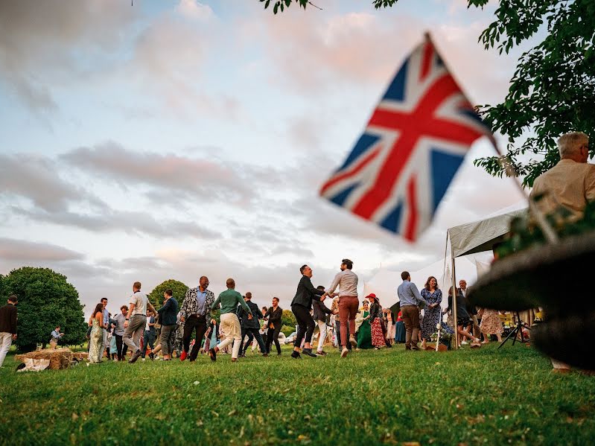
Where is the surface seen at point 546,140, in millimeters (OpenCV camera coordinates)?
(5340, -1769, 10631)

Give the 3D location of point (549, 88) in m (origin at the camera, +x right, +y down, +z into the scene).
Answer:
(5.12, -2.73, 10.07)

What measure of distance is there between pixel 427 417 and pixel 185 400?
3.02 meters

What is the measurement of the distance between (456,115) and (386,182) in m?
0.53

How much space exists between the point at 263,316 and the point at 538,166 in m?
12.4

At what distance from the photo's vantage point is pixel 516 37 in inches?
403

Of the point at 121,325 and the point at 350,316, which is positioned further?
the point at 121,325

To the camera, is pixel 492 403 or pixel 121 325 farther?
pixel 121 325

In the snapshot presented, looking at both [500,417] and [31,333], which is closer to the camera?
[500,417]

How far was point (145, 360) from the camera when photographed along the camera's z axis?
1668cm

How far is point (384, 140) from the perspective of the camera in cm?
287

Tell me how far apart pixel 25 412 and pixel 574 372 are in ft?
23.7

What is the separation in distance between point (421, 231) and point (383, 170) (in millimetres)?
411

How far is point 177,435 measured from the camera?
4.43 m

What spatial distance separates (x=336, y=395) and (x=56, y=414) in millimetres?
3254

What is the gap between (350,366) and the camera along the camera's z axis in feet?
30.8

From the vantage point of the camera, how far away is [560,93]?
9.86m

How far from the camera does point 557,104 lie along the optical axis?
415 inches

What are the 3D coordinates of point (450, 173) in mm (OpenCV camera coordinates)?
(851, -277, 2751)

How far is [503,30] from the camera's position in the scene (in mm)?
10145

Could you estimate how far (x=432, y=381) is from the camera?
664 centimetres

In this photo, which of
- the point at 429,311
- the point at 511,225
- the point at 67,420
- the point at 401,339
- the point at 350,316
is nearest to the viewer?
the point at 511,225

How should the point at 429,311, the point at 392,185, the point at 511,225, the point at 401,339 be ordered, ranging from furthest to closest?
the point at 401,339
the point at 429,311
the point at 392,185
the point at 511,225
